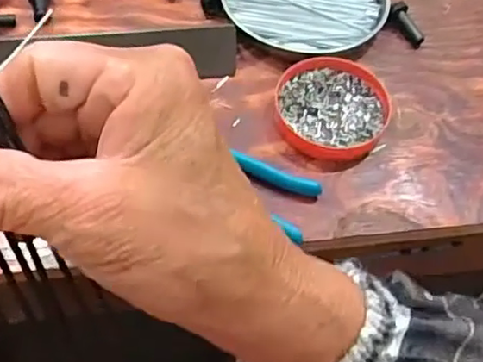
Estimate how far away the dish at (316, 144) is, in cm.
44.7
